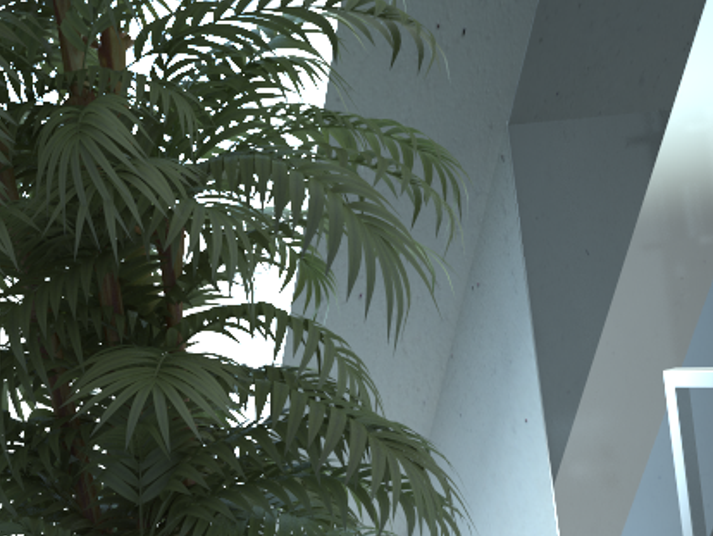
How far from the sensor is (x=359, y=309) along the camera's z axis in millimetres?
3335

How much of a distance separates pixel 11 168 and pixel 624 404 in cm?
147

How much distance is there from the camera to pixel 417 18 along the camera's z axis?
9.77 ft

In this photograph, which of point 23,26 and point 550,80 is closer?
point 23,26

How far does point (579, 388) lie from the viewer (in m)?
3.10

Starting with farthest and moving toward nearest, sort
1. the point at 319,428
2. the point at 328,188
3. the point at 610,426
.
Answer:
1. the point at 610,426
2. the point at 328,188
3. the point at 319,428

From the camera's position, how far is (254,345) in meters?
3.44

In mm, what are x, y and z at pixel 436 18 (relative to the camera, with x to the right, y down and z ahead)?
(154, -480, 2999)

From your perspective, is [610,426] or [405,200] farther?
[405,200]

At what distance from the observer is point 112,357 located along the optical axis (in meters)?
1.58

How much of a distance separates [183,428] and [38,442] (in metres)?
0.17

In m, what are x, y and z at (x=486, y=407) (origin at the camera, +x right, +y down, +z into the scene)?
(0.29, 0.31, 3.43)

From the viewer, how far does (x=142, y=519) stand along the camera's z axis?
182 centimetres

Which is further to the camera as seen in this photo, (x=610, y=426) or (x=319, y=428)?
(x=610, y=426)

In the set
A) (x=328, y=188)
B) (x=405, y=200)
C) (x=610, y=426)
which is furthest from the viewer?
(x=405, y=200)

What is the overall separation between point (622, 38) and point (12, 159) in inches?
52.1

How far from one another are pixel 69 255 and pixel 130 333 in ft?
0.41

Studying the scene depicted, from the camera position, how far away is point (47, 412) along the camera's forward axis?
2049mm

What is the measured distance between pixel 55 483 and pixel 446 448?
5.98 feet

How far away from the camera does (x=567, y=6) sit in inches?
118

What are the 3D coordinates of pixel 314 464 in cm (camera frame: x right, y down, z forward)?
(-5, 22, 168)

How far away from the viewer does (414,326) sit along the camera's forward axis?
3.44 meters

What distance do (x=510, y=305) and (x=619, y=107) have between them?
58 cm
